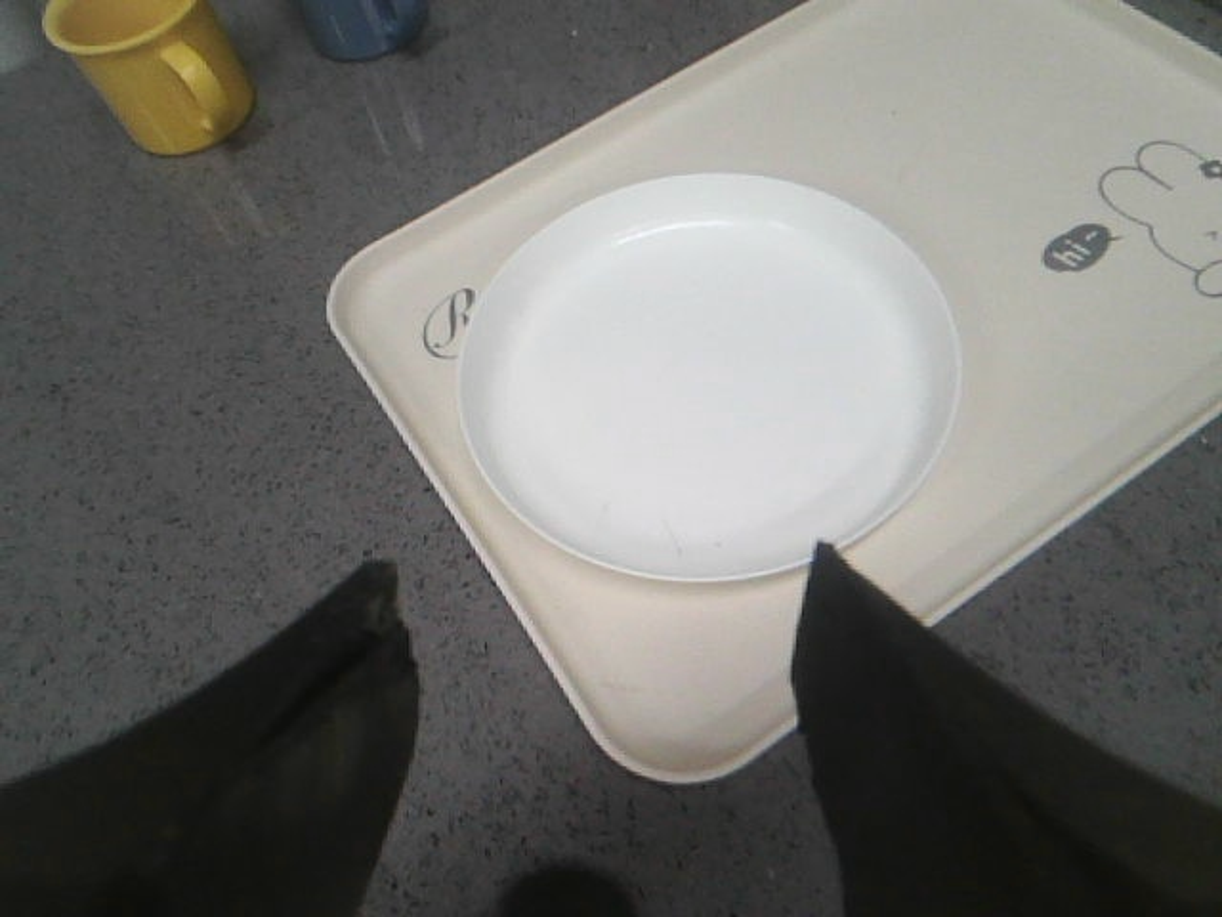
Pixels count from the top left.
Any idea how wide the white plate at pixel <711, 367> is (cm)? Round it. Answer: It's about 18 centimetres across.
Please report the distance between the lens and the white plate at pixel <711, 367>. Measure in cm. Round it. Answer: 36 centimetres, roughly.
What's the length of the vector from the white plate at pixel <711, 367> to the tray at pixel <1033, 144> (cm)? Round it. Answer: About 18 centimetres apart.
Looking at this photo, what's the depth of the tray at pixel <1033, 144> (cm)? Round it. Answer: It's 40 centimetres away.
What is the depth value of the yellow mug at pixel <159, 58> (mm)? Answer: Its depth is about 428 millimetres.
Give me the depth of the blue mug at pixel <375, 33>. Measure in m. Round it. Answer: About 0.49 metres.
